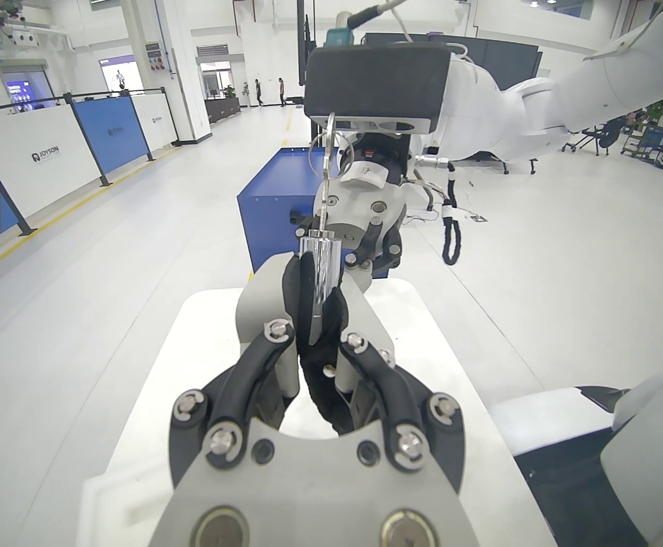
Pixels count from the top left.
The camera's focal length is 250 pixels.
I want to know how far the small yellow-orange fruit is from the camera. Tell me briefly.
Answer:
The camera can't see the small yellow-orange fruit from here.
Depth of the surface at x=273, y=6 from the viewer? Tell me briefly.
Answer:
I'd say 4.730 metres.
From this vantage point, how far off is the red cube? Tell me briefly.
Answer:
I don't see any red cube in this image.
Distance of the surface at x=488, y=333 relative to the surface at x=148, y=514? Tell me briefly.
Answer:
That's roughly 1.552 metres.
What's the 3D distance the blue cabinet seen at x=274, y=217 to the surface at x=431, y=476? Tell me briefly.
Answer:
I get 0.642 metres.
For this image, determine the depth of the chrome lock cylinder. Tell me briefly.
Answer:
The chrome lock cylinder sits about 0.113 metres away.
